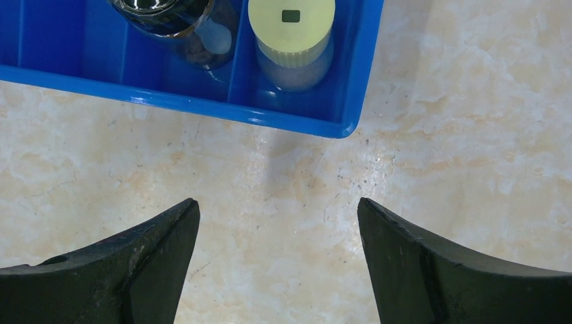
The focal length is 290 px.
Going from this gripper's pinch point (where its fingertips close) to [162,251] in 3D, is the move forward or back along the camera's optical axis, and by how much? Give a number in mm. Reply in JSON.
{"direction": "back", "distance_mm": 45}

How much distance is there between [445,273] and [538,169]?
270 mm

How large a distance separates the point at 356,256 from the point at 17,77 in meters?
0.306

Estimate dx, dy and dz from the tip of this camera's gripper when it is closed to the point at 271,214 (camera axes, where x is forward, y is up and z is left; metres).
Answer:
(0.137, -0.029, 0.010)

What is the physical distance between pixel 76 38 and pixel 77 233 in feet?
0.640

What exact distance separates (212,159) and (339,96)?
13.7 cm

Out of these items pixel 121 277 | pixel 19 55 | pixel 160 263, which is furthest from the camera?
pixel 19 55

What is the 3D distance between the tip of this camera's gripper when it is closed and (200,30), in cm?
12.4

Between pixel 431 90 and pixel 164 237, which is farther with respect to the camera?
pixel 431 90

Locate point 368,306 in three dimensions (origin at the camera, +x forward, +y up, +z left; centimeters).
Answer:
(29.0, -14.2, -8.2)

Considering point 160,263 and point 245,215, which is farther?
point 245,215

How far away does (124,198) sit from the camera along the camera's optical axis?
0.295m

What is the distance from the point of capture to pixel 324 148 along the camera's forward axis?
27.4 cm

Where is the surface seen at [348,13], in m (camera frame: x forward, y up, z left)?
(0.254, 0.131, -0.054)

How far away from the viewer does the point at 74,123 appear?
0.289m

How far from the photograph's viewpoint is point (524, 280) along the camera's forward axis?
4.8 centimetres

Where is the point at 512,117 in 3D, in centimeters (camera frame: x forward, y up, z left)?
(25.8, 4.2, -20.3)

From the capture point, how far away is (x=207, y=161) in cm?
28.4

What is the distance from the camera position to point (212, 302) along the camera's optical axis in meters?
0.302

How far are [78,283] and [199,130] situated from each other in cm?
23.0

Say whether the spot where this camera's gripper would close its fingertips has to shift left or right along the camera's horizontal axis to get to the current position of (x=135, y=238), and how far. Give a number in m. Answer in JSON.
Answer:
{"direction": "left", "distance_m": 0.043}

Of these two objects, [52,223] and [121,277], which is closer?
[121,277]

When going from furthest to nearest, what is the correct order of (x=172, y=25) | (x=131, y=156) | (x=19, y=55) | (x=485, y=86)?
(x=131, y=156) > (x=485, y=86) > (x=19, y=55) > (x=172, y=25)

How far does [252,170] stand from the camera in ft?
0.923

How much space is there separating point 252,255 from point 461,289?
24.7 centimetres

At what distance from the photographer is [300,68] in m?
0.187

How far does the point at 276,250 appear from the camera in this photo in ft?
0.950
